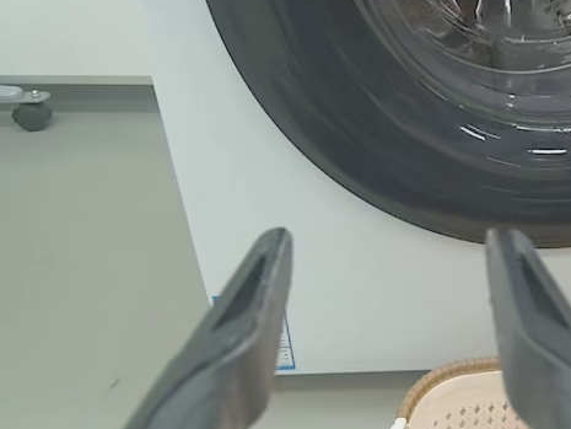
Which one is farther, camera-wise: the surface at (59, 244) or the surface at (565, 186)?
The surface at (59, 244).
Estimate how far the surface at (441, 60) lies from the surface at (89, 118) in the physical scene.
980 millimetres.
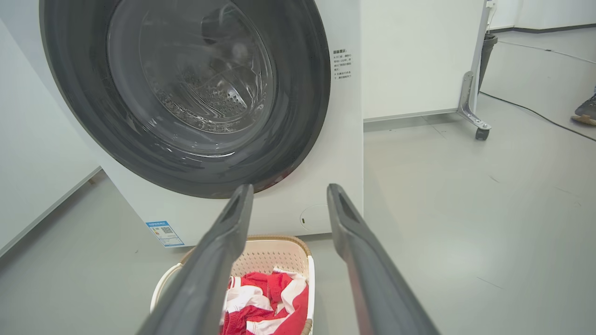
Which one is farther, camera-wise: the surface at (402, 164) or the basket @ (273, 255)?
The surface at (402, 164).
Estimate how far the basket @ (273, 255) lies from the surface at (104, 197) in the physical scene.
1105 millimetres.
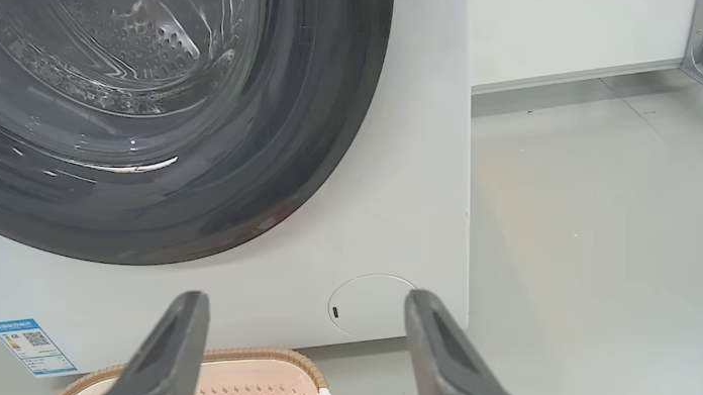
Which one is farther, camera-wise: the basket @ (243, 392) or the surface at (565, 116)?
The surface at (565, 116).
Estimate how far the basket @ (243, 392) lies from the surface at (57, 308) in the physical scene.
247 millimetres.
